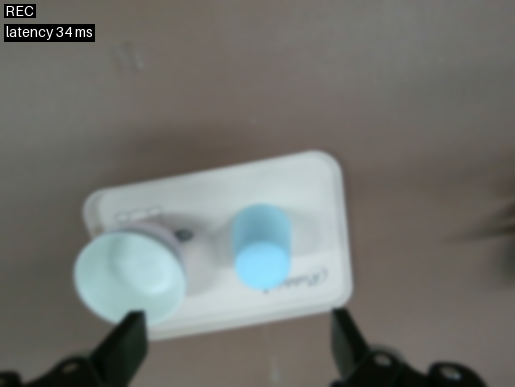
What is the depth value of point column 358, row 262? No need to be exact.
409 millimetres
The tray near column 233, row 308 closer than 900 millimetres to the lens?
Yes
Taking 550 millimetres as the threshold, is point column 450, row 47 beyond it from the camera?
No
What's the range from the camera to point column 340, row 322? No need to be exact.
133 millimetres
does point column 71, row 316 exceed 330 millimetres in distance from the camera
Yes
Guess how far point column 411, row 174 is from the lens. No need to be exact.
371 millimetres
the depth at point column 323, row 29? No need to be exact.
316 millimetres
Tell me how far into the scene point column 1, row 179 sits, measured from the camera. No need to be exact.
358 millimetres
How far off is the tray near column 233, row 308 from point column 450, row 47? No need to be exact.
402 millimetres
